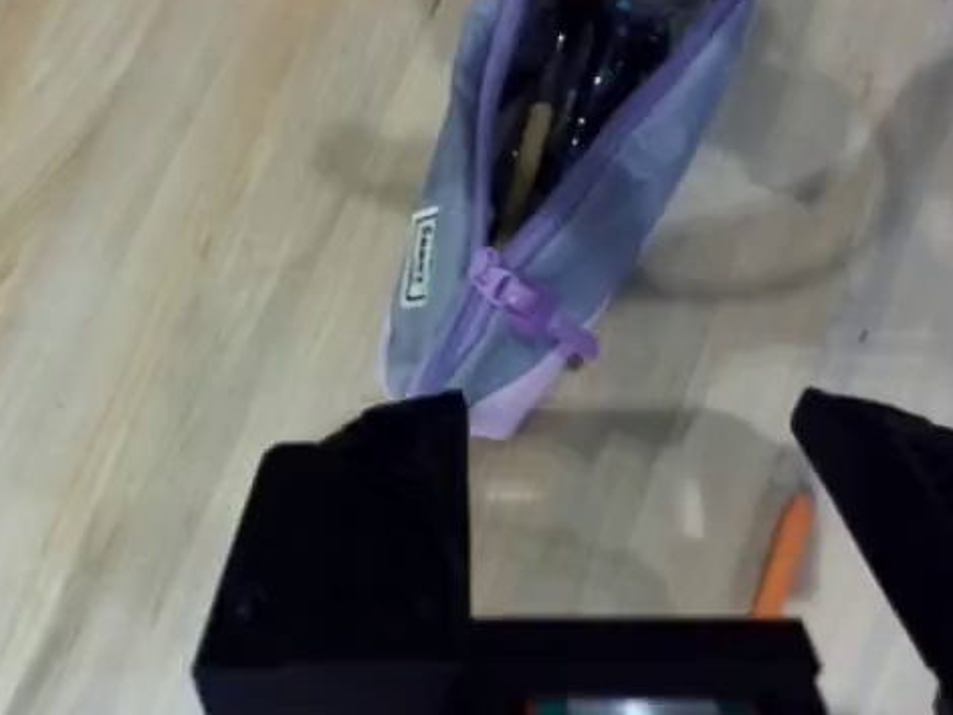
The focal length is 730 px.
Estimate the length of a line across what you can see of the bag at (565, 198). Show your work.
Actual size ≈ 8.7 cm
Edges: (432, 162), (654, 223)
Apparent size = √((654 - 432)² + (223 - 162)²) = 230 px
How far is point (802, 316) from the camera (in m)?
0.33
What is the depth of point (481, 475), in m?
0.33
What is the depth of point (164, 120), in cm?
37.2
